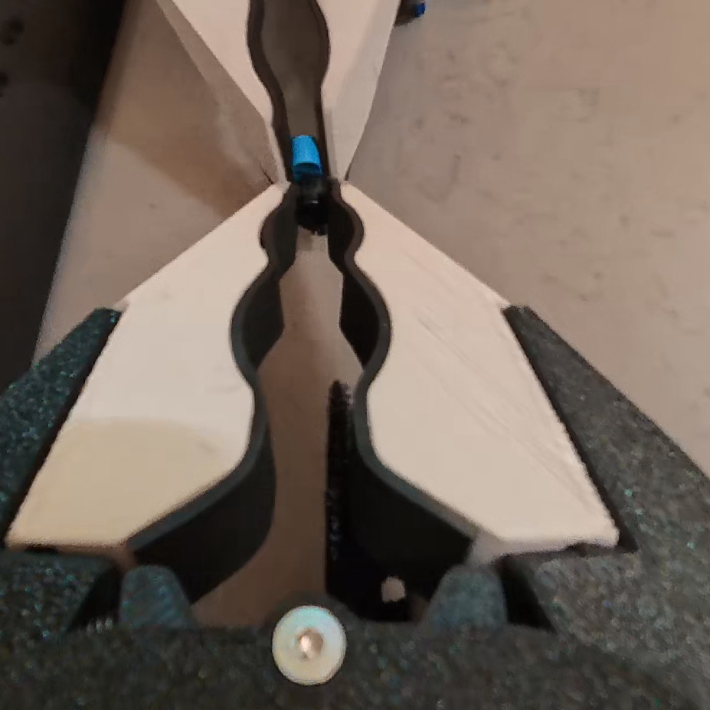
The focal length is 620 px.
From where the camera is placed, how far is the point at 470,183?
0.18 metres

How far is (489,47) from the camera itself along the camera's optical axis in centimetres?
18.7

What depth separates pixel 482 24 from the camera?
18.8 cm

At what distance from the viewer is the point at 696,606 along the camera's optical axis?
65 millimetres

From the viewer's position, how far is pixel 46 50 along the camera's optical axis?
0.20 metres

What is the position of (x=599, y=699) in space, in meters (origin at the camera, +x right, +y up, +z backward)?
(0.019, -0.026, -0.055)

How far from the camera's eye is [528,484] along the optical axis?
0.242ft

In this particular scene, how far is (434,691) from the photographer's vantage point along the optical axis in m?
0.06

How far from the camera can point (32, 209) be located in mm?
193

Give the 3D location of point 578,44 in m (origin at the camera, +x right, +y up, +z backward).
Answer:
(0.070, 0.098, -0.183)

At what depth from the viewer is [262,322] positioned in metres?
0.10

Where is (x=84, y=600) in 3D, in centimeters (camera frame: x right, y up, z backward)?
(-2.6, -2.2, -6.2)
